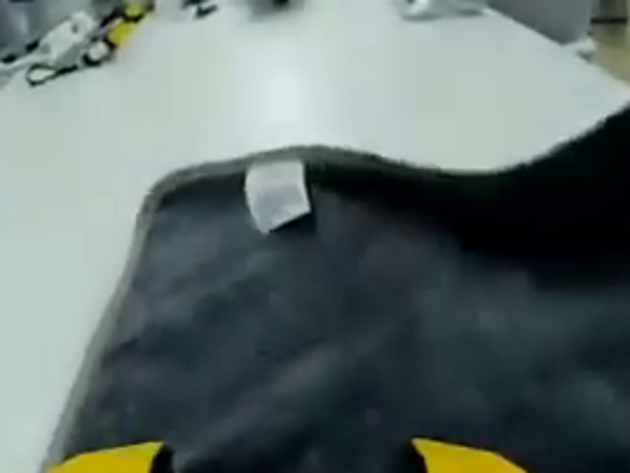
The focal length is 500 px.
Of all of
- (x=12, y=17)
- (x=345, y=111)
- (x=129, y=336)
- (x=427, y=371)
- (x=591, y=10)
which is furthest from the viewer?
(x=12, y=17)

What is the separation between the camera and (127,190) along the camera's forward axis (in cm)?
32.1

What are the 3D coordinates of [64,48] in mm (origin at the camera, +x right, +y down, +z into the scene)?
(-444, -339, 761)

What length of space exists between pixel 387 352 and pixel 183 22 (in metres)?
0.993

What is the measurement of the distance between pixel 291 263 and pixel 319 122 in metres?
0.172

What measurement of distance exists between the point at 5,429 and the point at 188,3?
1.287 metres

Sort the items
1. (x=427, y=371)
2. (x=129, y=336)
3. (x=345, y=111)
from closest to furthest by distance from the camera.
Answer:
1. (x=427, y=371)
2. (x=129, y=336)
3. (x=345, y=111)

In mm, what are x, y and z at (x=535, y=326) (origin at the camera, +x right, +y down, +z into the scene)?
(80, 33, 166)

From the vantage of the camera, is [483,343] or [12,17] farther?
[12,17]

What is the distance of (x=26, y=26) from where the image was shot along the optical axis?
297.8cm

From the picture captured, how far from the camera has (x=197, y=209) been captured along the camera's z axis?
0.873 ft

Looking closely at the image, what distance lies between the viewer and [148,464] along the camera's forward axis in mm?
95

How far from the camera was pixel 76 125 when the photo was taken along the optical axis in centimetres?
48.8

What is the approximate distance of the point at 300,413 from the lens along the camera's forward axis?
15.1 cm

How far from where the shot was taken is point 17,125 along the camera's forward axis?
554 millimetres

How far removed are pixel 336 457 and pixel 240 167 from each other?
0.618ft

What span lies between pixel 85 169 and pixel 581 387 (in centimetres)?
37.2

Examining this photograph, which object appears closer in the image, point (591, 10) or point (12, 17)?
point (591, 10)

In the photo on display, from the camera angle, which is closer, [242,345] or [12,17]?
[242,345]

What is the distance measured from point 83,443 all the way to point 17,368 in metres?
0.066

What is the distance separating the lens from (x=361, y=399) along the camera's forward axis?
0.154 m

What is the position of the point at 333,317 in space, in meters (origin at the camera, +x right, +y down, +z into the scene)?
(0.007, 0.031, 0.189)

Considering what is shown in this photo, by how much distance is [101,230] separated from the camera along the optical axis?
28.0cm
